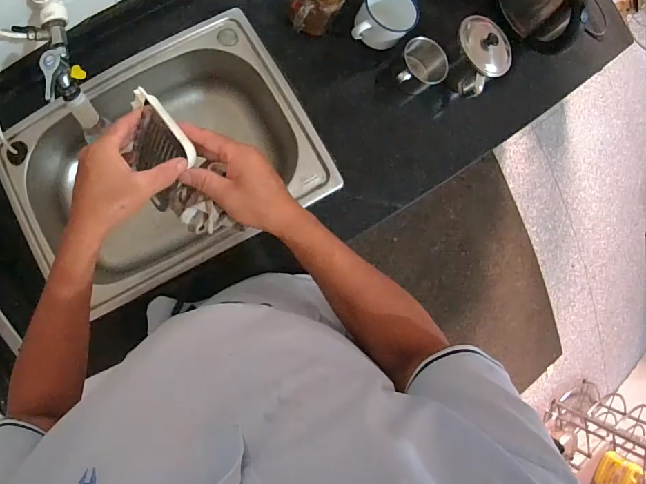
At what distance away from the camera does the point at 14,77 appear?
0.53 meters

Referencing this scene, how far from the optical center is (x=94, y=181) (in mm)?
352

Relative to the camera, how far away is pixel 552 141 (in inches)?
61.67

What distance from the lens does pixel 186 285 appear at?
2.315 ft

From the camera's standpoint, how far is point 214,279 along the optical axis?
0.71 m

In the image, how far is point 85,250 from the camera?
35.1 cm

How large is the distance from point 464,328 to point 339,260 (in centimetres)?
124.1

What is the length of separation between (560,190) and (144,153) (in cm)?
165.7

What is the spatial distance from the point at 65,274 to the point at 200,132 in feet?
0.66

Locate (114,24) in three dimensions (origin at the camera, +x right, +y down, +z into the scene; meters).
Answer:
(-0.332, -0.362, 0.570)

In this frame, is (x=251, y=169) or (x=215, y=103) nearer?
(x=251, y=169)

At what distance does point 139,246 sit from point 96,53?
37.7 cm

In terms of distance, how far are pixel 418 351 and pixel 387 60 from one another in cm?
53.4

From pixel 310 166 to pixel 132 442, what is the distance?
0.52m

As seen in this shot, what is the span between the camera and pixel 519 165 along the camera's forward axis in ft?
5.08

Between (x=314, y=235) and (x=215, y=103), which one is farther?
(x=215, y=103)

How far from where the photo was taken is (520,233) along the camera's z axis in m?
1.55

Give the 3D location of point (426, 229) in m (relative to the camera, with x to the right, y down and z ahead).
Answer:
(0.358, -0.038, 1.434)

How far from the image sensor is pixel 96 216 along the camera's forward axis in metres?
0.35

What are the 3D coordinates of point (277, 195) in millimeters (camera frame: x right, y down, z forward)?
(-46, -47, 421)
